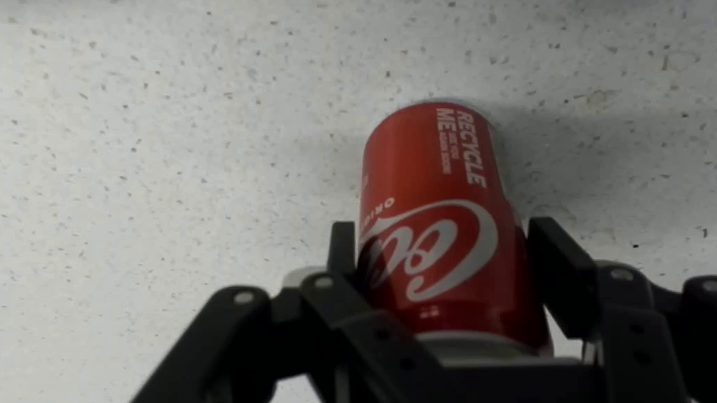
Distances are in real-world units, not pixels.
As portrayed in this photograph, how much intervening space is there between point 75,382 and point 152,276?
0.170m

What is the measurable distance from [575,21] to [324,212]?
0.134 metres

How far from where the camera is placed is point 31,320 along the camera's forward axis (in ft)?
1.083

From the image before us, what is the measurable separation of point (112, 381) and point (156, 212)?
0.202 meters

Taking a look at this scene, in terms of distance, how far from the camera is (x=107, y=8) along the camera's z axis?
18.1cm

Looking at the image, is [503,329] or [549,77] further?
[549,77]

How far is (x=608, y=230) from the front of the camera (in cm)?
24.2

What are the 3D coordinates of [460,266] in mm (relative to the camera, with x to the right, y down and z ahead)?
(27, 17, 136)

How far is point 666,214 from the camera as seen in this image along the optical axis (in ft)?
0.765

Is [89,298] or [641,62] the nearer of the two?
[641,62]

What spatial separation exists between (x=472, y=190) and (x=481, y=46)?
0.193ft

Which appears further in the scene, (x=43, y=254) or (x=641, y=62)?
(x=43, y=254)

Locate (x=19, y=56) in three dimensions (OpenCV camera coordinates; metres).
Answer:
(-0.134, -0.057, 0.196)

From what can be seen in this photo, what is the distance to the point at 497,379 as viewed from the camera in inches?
3.60

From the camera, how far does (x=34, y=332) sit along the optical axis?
0.339 meters

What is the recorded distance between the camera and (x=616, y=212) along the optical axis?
0.769 ft

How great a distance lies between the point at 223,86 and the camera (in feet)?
0.658
